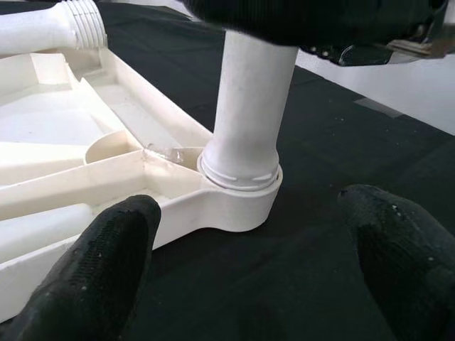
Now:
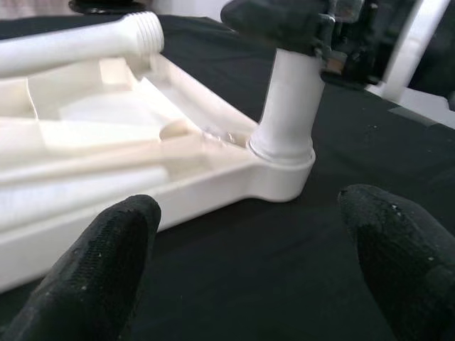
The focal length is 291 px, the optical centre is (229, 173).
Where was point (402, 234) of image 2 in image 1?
on the gripper
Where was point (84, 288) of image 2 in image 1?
on the gripper
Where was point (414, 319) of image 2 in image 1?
on the gripper
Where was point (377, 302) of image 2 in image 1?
on the gripper
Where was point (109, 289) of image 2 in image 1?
on the gripper
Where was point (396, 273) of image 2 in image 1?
on the gripper
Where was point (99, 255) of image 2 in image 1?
on the gripper
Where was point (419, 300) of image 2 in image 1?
on the gripper
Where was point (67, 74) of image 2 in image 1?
out of view
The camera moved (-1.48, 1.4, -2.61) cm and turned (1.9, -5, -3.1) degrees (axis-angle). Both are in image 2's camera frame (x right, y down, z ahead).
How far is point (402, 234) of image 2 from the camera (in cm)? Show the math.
Match in image 1: it moves with the camera, so can't triangulate
Depth by eye: about 6.8 cm
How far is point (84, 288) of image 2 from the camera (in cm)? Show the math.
Match in image 1: it moves with the camera, so can't triangulate
Depth by eye: about 5.8 cm
